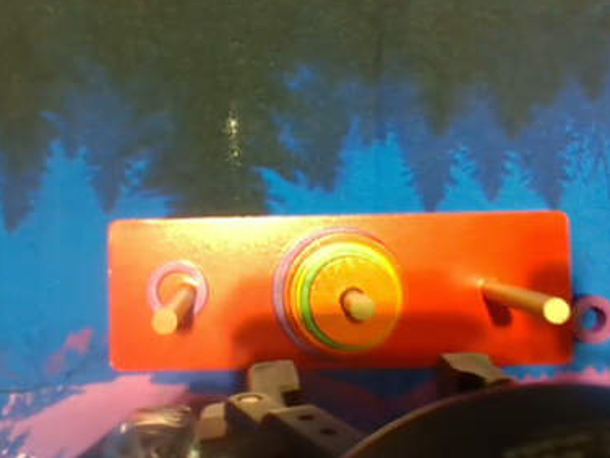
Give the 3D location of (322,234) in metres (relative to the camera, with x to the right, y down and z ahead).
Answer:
(0.006, 0.002, 0.284)

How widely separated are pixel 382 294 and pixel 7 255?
0.15m

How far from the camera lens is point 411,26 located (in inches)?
11.85

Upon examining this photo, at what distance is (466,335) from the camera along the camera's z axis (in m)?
0.29

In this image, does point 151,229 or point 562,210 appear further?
point 562,210

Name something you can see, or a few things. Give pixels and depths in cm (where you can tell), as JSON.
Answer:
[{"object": "small dark ring", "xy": [592, 317]}, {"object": "long red peg board", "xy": [440, 263], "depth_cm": 29.3}]

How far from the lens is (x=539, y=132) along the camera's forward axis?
12.02 inches

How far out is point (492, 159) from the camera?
11.97 inches

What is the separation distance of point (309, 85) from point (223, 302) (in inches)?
3.71

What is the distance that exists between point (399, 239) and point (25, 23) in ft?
0.57

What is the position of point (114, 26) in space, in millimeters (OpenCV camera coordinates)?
(-77, -82, 291)

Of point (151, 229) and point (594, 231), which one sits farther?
point (594, 231)

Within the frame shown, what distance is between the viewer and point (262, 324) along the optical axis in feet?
0.94

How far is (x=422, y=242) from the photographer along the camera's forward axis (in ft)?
0.96

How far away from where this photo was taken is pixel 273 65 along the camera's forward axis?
297mm

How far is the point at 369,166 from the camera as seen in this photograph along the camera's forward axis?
0.30 m

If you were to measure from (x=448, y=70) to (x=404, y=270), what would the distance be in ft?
0.27
